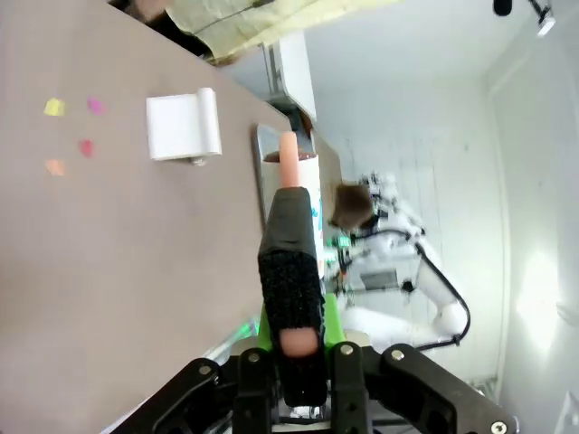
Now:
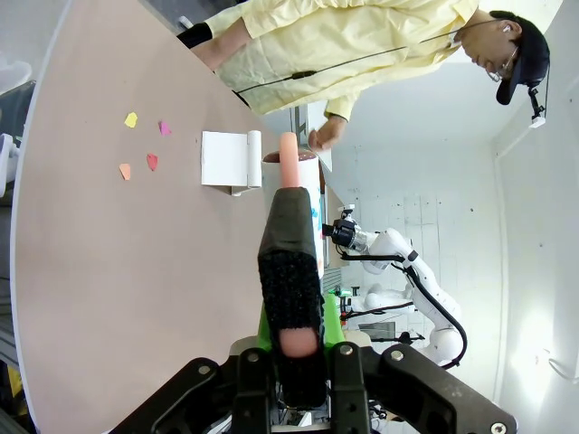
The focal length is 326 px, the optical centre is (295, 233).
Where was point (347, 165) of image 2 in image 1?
[335, 110]
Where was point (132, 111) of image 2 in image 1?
[52, 98]
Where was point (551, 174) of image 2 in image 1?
[547, 113]
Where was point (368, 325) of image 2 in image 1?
[369, 274]
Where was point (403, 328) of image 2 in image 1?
[405, 276]
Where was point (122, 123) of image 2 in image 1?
[42, 113]
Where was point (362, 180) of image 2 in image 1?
[352, 125]
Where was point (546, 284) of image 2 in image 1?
[548, 225]
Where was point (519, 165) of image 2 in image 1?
[513, 103]
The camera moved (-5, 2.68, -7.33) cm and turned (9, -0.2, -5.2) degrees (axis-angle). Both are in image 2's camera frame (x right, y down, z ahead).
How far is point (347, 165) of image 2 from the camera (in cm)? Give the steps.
In image 1: (335, 110)
Lens distortion: too large to triangulate
Estimated depth: about 415.9 cm
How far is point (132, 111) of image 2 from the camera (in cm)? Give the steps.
In image 1: (52, 98)
Lens distortion: too large to triangulate
Estimated depth: about 39.3 cm
